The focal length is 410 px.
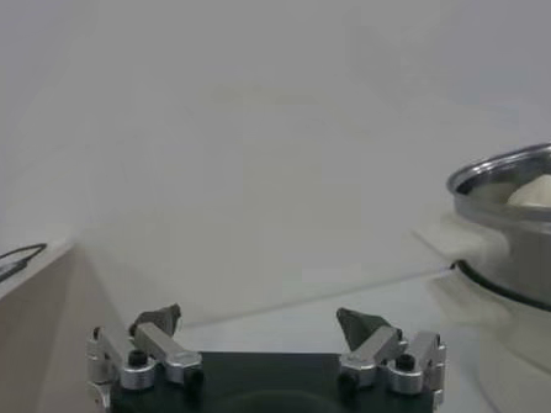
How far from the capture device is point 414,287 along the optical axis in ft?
2.195

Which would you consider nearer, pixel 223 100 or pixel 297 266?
pixel 223 100

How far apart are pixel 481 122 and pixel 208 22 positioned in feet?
1.485

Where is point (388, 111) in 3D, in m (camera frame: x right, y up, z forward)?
(0.177, 0.149, 0.655)

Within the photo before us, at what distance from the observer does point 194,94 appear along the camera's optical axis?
63.5cm

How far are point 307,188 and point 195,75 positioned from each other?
25.2cm

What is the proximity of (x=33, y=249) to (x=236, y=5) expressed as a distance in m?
0.482

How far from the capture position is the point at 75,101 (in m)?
0.629

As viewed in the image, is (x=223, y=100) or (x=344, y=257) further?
(x=344, y=257)

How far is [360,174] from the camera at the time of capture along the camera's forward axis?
26.46 inches

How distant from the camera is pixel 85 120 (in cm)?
63.5

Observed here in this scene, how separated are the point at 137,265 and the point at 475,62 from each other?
634mm

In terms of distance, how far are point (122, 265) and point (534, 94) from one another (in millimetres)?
721

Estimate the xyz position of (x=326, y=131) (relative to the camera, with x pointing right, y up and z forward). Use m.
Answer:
(0.079, 0.119, 0.656)

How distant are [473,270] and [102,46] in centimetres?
59.2

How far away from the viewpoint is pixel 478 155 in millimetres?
675

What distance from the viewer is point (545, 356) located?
313 mm

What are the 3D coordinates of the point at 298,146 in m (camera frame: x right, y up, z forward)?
(0.036, 0.096, 0.659)

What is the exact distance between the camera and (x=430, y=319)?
57.5cm

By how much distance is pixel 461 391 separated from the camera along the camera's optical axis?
43.4cm
